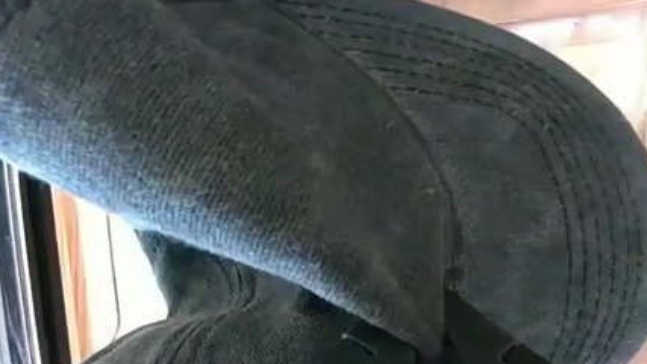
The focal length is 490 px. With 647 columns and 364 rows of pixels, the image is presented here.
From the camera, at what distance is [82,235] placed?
29.7cm

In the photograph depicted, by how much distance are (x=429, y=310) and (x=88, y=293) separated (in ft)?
0.875

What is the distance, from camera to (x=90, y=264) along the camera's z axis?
11.62 inches

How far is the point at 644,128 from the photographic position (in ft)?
0.498

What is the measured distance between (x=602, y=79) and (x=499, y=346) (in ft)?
0.416

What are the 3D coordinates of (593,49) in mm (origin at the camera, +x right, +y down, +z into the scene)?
(91, -45, 159)

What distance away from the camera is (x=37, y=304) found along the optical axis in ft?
0.953

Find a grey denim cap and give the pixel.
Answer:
(341, 197)

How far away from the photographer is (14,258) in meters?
0.289

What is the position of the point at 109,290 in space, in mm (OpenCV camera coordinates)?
(-120, 62, 289)

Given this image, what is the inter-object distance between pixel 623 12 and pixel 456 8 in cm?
5.7

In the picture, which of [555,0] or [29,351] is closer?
[555,0]

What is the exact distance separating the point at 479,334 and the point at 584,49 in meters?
0.128

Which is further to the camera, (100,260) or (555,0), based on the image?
(100,260)

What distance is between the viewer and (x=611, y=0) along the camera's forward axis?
0.155 metres

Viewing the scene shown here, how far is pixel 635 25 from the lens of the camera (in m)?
0.152

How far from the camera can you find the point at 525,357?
66 mm
